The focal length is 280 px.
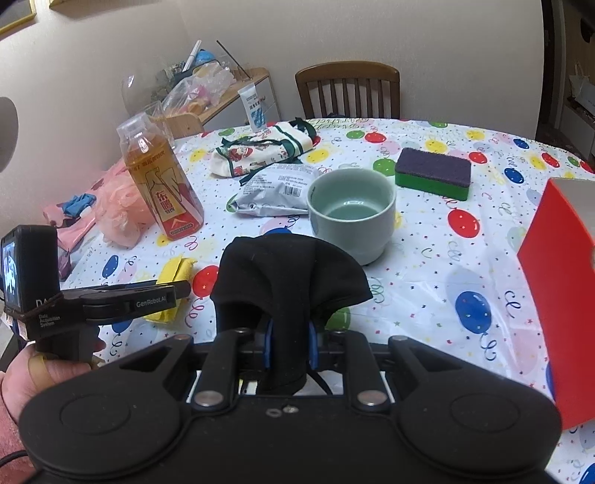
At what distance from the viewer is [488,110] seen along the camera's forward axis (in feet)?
2.762

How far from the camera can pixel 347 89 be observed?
996mm

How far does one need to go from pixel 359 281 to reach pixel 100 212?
1.359 ft

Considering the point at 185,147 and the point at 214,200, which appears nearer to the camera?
the point at 214,200

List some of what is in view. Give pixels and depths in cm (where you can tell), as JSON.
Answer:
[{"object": "red box", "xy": [558, 294]}, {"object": "chair", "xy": [348, 89], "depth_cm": 99.8}, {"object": "black cloth", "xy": [287, 277], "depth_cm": 13.6}, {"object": "purple-green sponge", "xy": [433, 174], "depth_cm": 31.0}]

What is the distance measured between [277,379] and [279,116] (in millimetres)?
1256

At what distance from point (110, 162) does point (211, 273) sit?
0.720 m

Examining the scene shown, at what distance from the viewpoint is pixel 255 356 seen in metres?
0.099

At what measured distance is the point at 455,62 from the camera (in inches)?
29.70

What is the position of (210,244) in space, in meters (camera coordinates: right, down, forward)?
(-0.107, -0.012, 0.351)

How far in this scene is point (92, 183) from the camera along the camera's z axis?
2.215 feet

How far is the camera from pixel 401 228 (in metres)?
0.298

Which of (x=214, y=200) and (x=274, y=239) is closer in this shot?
(x=274, y=239)

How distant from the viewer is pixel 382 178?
0.819ft

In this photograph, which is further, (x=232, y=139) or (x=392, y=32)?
(x=392, y=32)

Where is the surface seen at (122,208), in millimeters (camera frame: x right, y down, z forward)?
(-252, -67, 354)

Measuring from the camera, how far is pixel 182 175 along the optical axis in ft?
1.103
